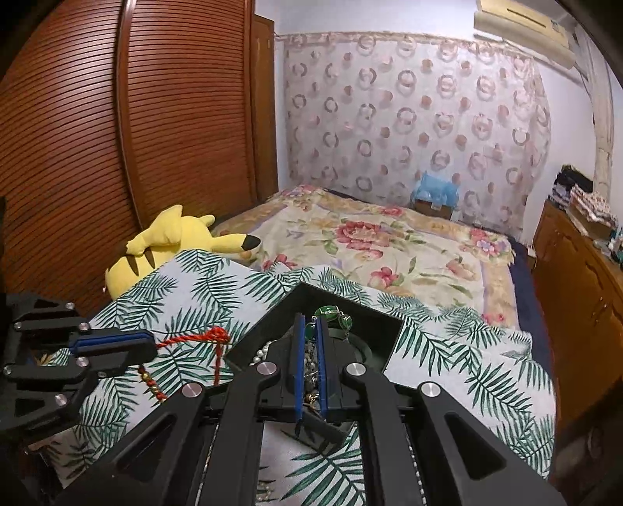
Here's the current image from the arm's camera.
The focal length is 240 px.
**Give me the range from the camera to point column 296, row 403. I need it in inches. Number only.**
2.7

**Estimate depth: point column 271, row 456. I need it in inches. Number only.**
6.5

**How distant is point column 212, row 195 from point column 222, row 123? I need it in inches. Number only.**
14.8

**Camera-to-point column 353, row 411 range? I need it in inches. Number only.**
2.6

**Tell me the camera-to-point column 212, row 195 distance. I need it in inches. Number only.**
43.2

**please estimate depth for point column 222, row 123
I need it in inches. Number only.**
38.8

